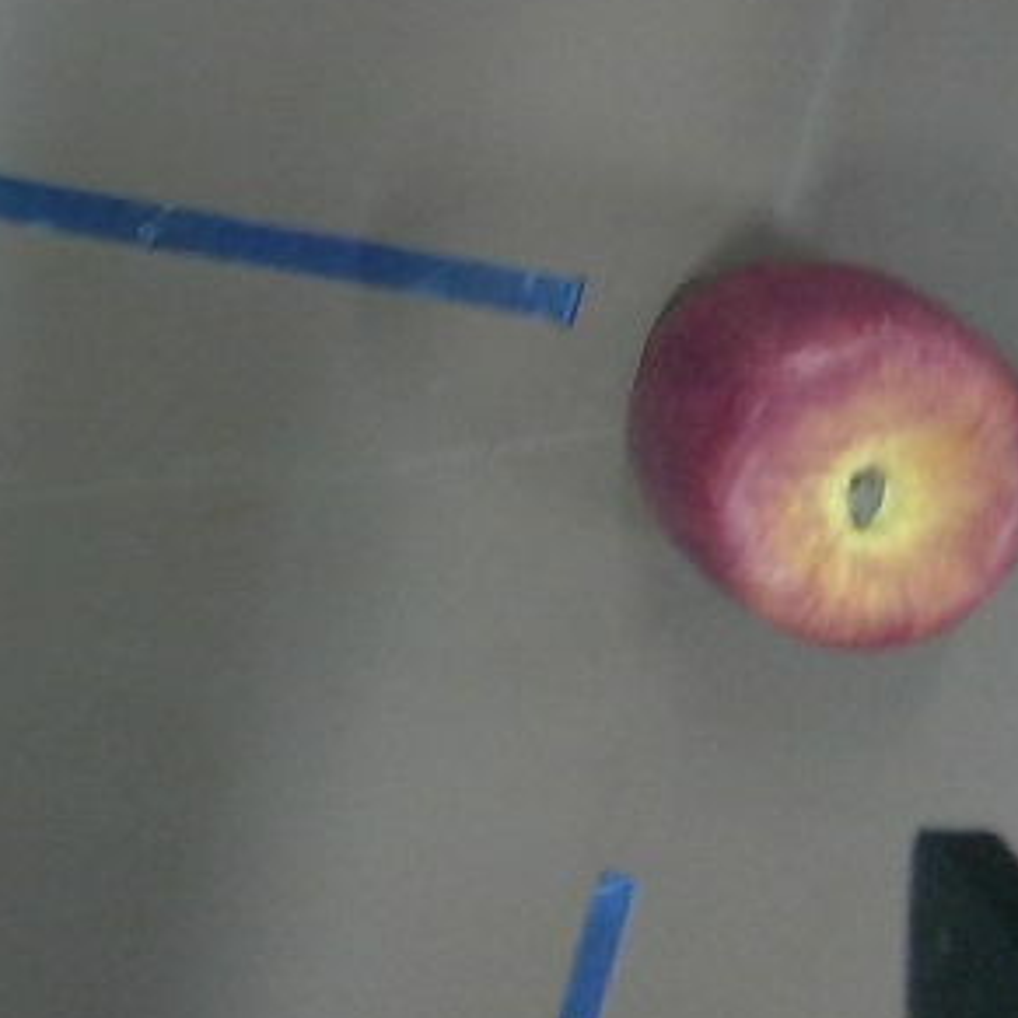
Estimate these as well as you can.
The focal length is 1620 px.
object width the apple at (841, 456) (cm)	8.2
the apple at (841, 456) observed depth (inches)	11.7
